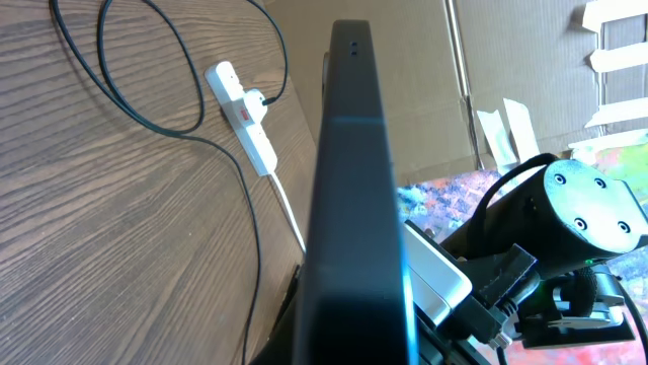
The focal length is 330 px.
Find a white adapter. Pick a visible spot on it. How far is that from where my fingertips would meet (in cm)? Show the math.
Where the fingertips would meet: pixel (321, 299), depth ≈ 9.5 cm
White adapter: pixel (241, 104), depth ≈ 53.0 cm
Forward = object depth - fingertip depth = 53.0 - 9.5 = 43.5 cm
Right of the fingertips ≈ -13.4 cm
Down from the fingertips ≈ -16.0 cm
Straight-line distance = √(forward² + right² + down²) = √(43.5² + (-13.4)² + (-16.0)²) = 48.2 cm
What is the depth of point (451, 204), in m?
1.002
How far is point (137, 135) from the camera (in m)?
0.366
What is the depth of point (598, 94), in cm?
79.6
